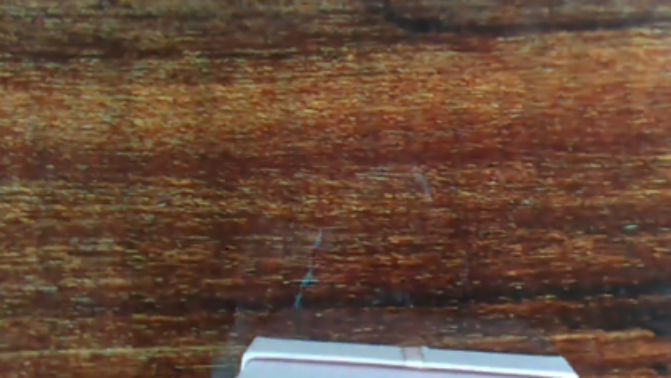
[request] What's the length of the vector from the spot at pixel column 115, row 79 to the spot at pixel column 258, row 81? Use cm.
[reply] ~6.8 centimeters
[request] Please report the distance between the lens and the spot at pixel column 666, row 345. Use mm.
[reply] Depth: 346 millimeters.
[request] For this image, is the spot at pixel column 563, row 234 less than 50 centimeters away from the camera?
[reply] yes
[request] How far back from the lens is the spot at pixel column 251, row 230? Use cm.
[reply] Estimated at 35.9 centimeters.
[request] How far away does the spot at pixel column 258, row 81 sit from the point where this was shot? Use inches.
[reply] The depth is 13.9 inches.
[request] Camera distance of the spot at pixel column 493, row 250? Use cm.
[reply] Around 35.0 centimeters.
